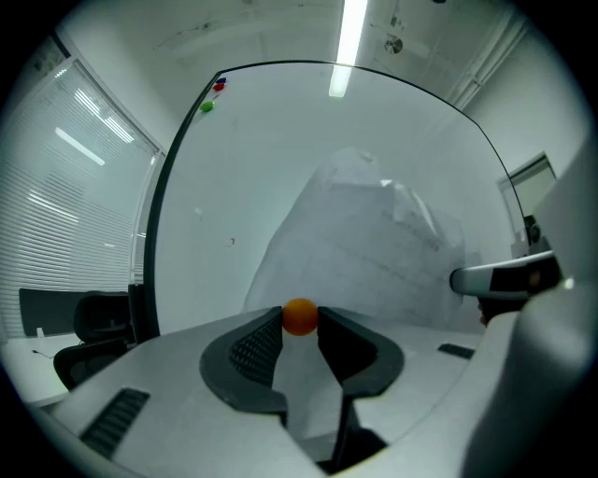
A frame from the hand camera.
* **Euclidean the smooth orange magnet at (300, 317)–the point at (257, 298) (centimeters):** 4.3
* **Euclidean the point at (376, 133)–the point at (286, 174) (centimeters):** 15.7
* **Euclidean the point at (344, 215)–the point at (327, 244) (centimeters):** 3.4
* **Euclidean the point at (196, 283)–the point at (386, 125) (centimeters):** 34.5
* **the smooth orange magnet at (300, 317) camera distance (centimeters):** 9.9
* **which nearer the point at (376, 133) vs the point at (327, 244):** point at (327, 244)
